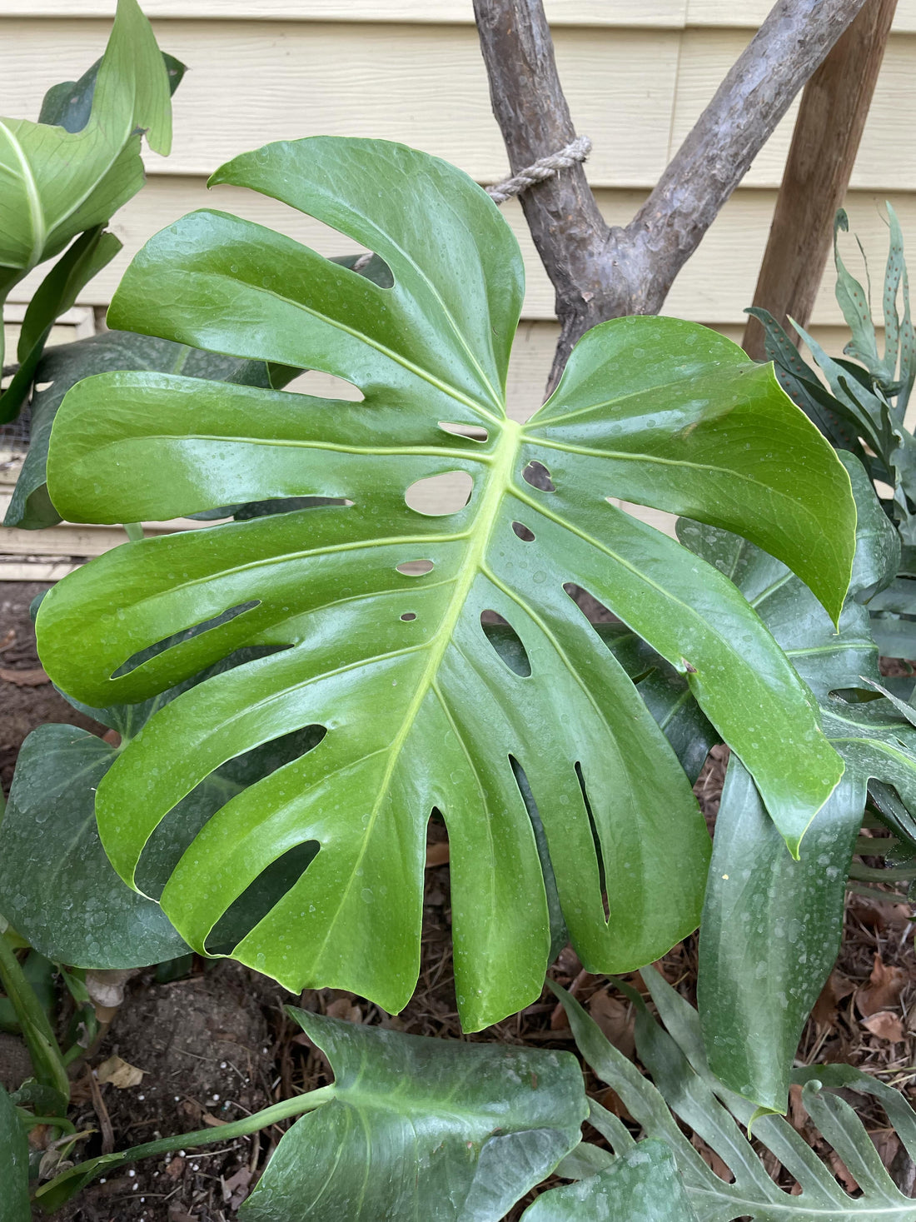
From the leaf fenestration hole at 215,800, how far is the pale green midrib at 439,637?
19.8 cm
Compare the depth of the large monstera leaf at 429,620 and the oval hole in leaf at 182,637; which is closer to the camera?
the large monstera leaf
Is the large monstera leaf at 429,620 small enough across to fit a 21 cm opening?
nope
What is the real-world size of the leaf fenestration hole at 215,800 at its longest?
15.2 cm
Q: distance between the large monstera leaf at 429,620 and the oval hole in leaf at 182,637?
24.5 cm
To grasp the white rope, what opening width is needed?
1.3 cm
